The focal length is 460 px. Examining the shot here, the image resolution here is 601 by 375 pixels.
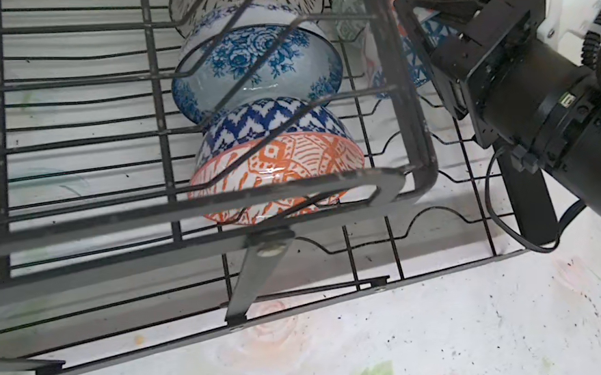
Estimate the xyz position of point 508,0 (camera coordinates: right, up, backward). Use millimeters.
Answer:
(114, 97, -229)

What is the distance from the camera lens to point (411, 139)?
0.474 ft

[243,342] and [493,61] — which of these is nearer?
[493,61]

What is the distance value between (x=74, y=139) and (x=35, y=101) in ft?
0.129

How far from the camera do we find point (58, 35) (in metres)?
0.409

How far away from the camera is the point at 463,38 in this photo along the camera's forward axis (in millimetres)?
238

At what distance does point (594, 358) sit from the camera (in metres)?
0.384

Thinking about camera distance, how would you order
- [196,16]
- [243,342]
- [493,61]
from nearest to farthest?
[493,61] → [196,16] → [243,342]

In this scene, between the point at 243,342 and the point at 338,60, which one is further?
the point at 243,342

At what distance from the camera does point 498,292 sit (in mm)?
392

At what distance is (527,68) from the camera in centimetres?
23.4

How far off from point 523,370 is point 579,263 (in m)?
0.119

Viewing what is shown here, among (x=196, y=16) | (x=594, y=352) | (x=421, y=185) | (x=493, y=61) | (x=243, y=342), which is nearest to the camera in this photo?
(x=421, y=185)

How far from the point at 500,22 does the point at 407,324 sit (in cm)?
23.9

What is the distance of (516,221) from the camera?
15.23 inches

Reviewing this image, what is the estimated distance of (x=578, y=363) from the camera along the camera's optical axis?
15.01 inches

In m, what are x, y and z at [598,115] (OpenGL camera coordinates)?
(0.151, 0.034, -0.205)

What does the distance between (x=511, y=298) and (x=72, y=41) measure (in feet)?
1.366

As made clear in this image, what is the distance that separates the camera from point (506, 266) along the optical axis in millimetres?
400

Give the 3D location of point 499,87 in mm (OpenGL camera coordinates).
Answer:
(114, 54, -243)

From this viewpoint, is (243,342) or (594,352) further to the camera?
(594,352)

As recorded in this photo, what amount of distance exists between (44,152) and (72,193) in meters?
0.035

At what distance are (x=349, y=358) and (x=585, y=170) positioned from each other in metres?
0.226
